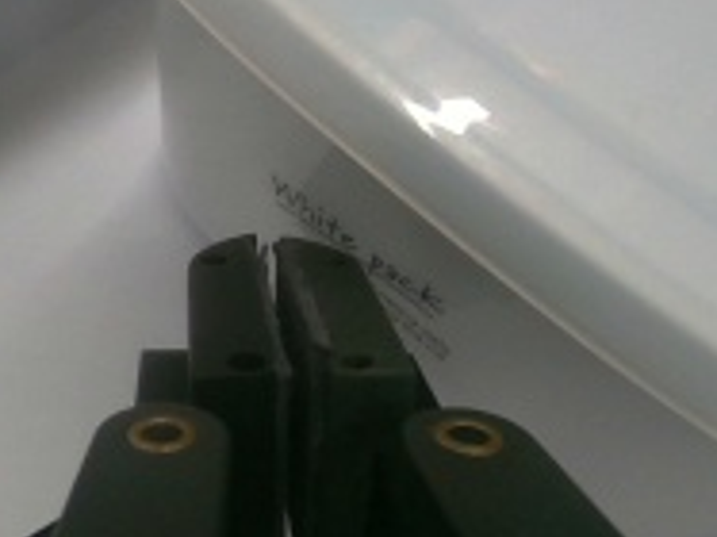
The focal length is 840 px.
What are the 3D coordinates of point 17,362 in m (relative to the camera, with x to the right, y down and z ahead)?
(-0.052, 0.014, 0.121)

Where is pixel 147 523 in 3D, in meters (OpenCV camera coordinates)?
(-0.016, 0.020, 0.062)

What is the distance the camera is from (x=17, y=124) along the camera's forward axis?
0.14 meters

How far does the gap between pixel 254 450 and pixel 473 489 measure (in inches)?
0.89

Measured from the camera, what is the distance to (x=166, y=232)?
137 mm

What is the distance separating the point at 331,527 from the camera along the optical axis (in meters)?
0.08

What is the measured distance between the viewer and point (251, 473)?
0.08 m

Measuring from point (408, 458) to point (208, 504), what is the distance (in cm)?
1.9

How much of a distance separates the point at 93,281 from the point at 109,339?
0.034 feet

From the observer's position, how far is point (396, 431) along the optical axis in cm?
8.0

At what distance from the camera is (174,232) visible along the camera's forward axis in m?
0.14

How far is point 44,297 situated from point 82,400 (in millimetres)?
19

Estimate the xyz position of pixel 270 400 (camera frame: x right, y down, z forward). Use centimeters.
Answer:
(-0.9, 1.3, 8.2)

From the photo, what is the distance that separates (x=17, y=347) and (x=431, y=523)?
3.14 inches

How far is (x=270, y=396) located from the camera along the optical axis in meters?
0.08

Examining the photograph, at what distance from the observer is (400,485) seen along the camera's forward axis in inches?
3.02

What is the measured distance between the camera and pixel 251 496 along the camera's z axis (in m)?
0.08

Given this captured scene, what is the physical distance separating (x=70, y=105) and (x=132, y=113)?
0.01m
